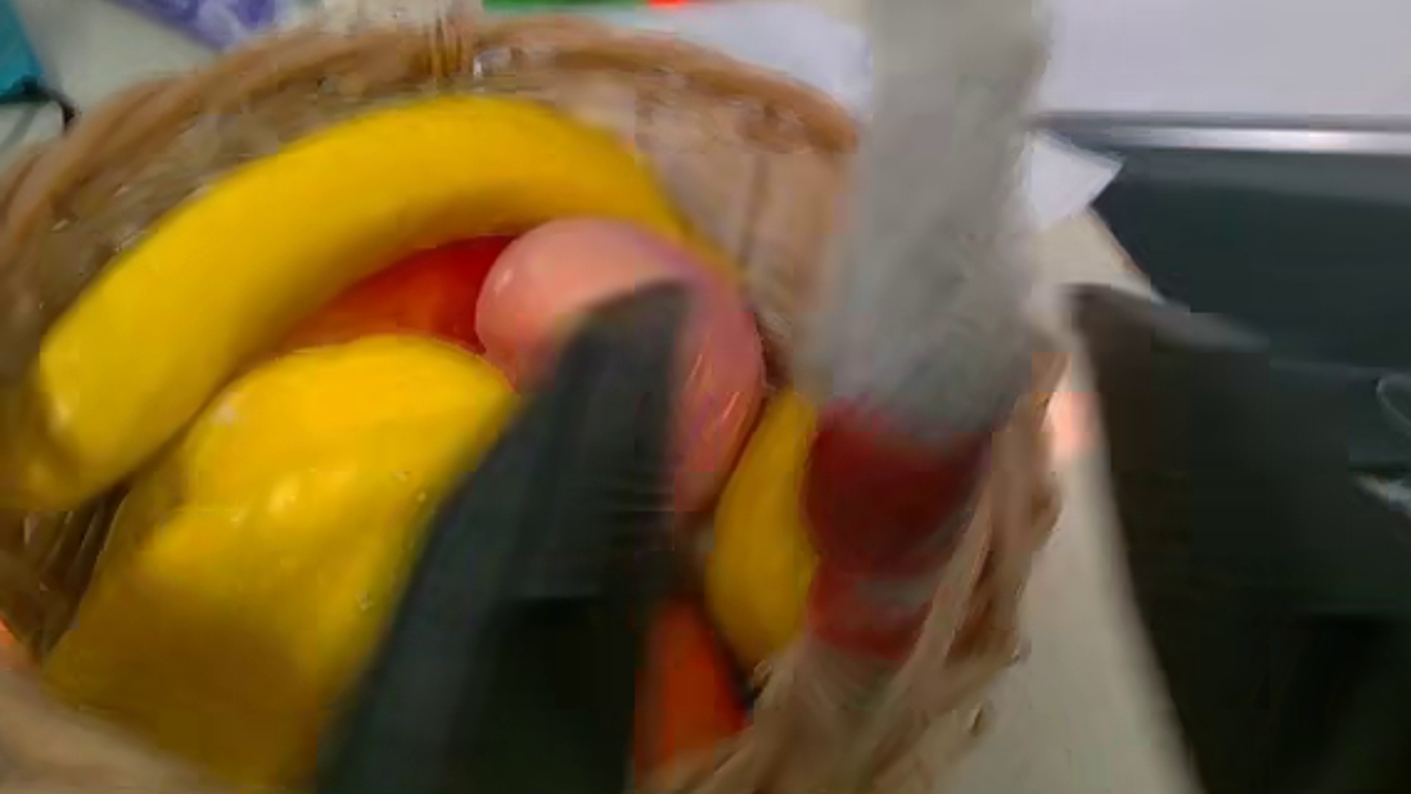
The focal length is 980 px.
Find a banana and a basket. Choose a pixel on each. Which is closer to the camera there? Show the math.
Banana: pixel (762, 559), depth: about 19.0 cm
Basket: pixel (747, 147), depth: about 26.0 cm
Depths: 19.0 < 26.0
Closer to the camera: banana
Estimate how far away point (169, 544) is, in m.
0.159
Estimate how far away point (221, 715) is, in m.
0.149
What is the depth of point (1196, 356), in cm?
7.6
